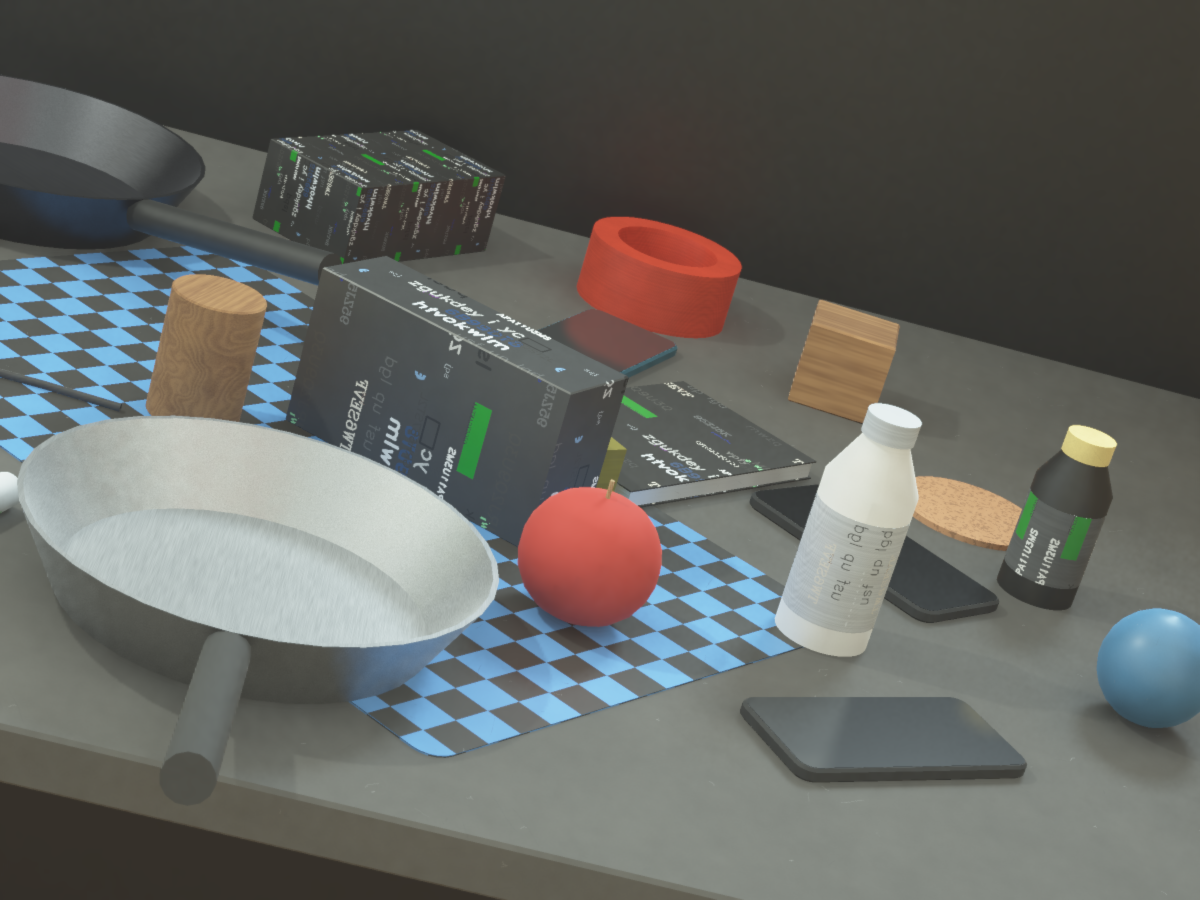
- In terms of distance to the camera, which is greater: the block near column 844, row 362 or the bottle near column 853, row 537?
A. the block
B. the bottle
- A
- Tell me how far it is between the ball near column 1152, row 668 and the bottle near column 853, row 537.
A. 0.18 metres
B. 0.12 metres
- A
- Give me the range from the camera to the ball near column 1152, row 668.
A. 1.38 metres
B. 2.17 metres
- A
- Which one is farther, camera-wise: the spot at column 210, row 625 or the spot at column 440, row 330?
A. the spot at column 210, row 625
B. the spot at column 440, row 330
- B
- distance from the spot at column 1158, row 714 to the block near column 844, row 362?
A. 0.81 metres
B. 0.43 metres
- B
